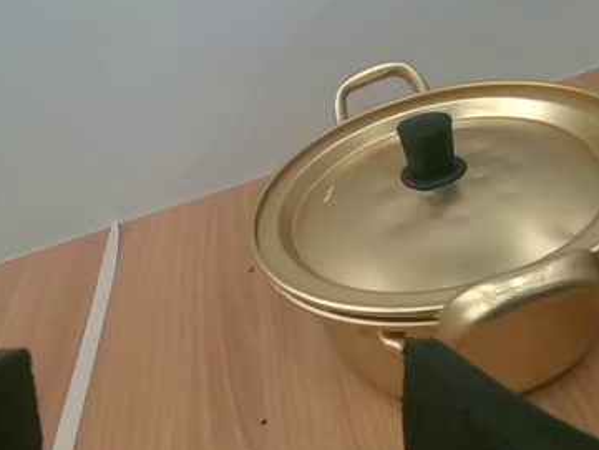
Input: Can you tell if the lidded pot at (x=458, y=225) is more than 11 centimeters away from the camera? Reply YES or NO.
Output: YES.
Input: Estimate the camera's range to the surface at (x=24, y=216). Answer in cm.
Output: 50.1 centimeters.
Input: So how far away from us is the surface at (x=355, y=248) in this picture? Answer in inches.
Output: 10.3 inches.
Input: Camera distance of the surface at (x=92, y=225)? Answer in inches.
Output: 20.1 inches.
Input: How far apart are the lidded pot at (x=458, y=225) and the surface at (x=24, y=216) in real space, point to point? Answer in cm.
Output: 37.4 centimeters.
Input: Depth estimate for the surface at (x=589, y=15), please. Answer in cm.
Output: 46.2 centimeters.
